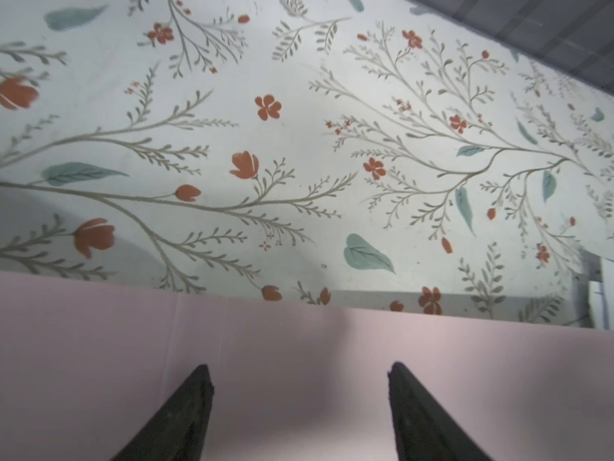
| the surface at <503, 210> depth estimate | 0.190 m. |
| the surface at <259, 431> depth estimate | 0.106 m. |
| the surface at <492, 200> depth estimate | 0.190 m. |
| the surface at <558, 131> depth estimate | 0.240 m. |
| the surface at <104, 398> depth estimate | 0.094 m. |
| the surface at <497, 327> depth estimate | 0.154 m. |
